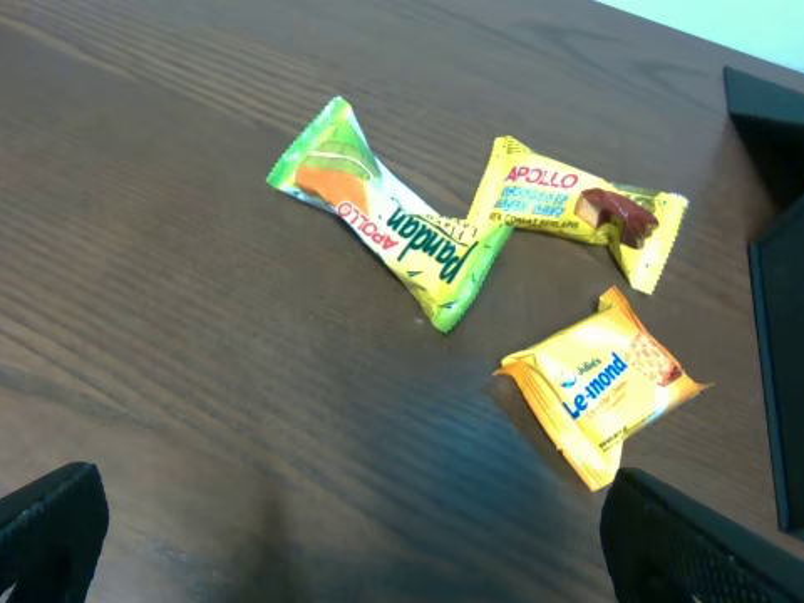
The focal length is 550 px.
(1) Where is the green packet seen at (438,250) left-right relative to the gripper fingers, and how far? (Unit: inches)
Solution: 1.5 in right.
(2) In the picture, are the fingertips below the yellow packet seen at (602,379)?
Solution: Yes.
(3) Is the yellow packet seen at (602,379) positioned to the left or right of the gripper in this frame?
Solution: Right.
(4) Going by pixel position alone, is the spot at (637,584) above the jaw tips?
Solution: No.
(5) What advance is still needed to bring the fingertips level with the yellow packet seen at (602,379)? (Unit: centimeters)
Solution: 11.2 cm.
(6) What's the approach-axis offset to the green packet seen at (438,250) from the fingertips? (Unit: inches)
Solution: 6.1 in.
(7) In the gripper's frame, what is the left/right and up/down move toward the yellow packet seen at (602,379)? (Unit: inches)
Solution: 4.0 in right, 2.0 in down.
